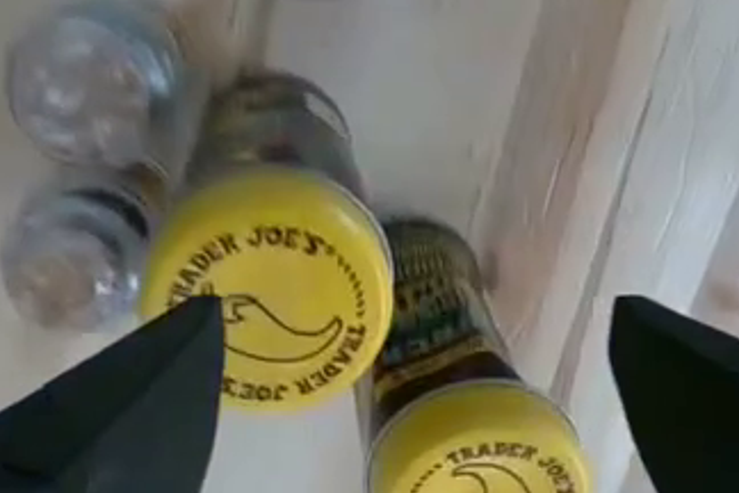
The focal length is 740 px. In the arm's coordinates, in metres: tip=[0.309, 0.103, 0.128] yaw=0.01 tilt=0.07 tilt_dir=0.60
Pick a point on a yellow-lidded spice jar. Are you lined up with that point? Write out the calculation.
Yellow-lidded spice jar: at (270, 240)
Going straight down, the gripper lands at: (394, 236)
Gap right in the image ≈ -0.023 m
Gap up in the image ≈ 0.002 m
Image right, in the arm's axes = (cos(yaw), sin(yaw)) = (cos(0.01), sin(0.01)) = (1.000, 0.010)
Image up, in the arm's axes = (-sin(yaw), cos(yaw)) = (-0.010, 1.000)
Move = gap right · image right + gap up · image up = -0.023 · (1.000, 0.010) + 0.002 · (-0.010, 1.000) = (-0.023, 0.002) m
New position = tip + move = (0.309, 0.103) + (-0.023, 0.002) = (0.286, 0.105) m
Length of the move = √((-0.023)² + 0.002²) = 0.023 m
Lined up (within 0.02 m)? 0.023 ≥ 0.02, so no
